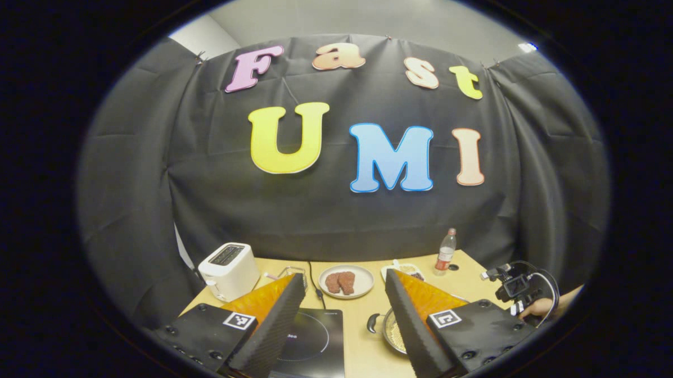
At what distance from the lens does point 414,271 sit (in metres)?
0.589

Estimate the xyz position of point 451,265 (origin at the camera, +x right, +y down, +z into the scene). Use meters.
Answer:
(0.473, 0.356, 0.568)

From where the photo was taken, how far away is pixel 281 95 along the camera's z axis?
0.605 metres

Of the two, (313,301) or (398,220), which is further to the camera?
(398,220)

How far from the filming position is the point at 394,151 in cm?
62.0

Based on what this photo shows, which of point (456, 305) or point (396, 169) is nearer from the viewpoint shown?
point (456, 305)

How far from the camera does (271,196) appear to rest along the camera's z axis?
671mm

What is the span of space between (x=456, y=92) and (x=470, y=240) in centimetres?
76.7

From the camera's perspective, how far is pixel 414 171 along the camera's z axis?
63.1 cm

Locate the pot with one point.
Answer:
(393, 334)

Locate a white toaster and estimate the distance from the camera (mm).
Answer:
(227, 268), 406 mm

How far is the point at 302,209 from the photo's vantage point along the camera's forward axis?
2.230 feet

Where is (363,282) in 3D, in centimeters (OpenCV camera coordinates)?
(9.6, 38.0, 55.9)

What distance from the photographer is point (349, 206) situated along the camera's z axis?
0.670 meters

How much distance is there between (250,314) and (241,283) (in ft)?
1.624

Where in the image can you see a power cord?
[320, 294]

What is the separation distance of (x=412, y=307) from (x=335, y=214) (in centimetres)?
60.5

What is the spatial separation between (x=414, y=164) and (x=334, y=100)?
0.409 meters

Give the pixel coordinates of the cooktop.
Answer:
(312, 342)

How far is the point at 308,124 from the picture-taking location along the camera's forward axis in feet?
2.009
